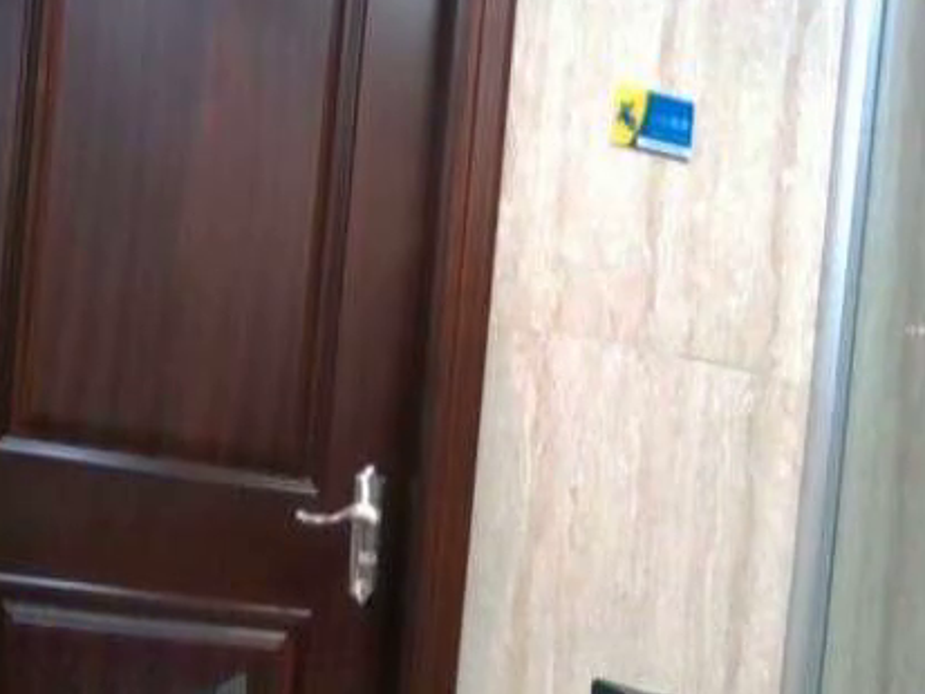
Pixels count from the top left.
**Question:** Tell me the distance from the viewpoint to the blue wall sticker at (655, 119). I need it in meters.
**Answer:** About 1.013 m from the camera.

